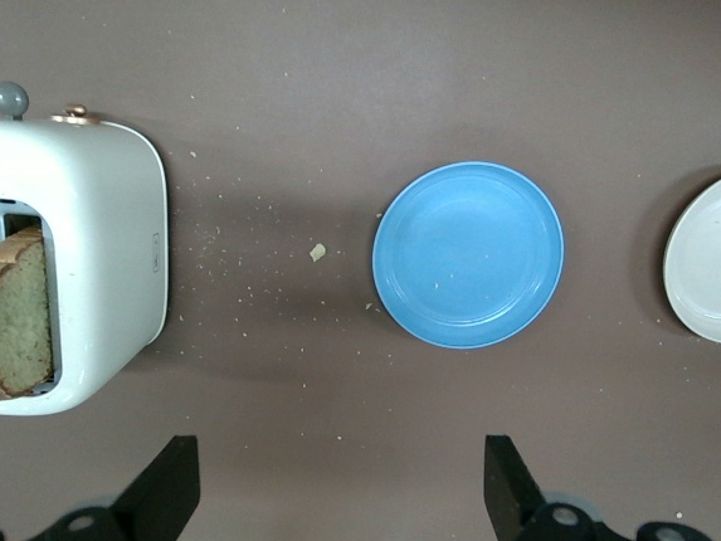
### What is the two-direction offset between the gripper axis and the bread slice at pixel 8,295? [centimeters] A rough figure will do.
Left by 23 centimeters, up by 3 centimeters

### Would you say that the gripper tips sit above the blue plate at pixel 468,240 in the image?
No

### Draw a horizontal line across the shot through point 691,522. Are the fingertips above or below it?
Above

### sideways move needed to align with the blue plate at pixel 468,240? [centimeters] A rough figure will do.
Right by 11 centimeters

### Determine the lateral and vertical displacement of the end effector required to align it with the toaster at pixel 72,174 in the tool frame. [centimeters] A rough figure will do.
Left by 20 centimeters, up by 11 centimeters

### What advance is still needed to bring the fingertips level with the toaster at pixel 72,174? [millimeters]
182 millimeters

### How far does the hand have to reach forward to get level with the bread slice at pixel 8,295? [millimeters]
151 millimeters

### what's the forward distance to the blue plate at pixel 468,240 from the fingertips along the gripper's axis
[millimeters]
359 millimeters

